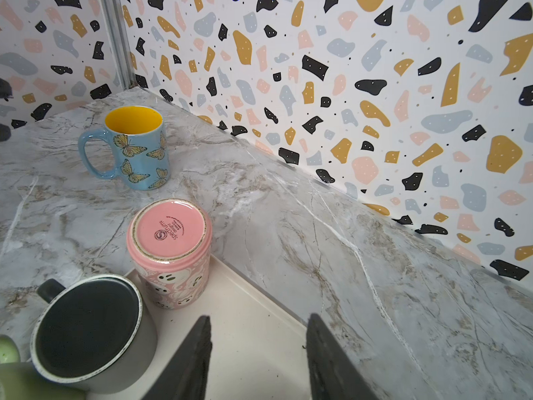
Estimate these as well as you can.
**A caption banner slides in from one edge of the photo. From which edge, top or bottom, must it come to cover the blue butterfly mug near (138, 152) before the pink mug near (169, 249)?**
top

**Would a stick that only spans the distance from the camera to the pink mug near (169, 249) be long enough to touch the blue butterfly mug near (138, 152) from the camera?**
no

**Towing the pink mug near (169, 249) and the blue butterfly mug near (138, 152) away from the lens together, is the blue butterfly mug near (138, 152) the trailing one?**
no

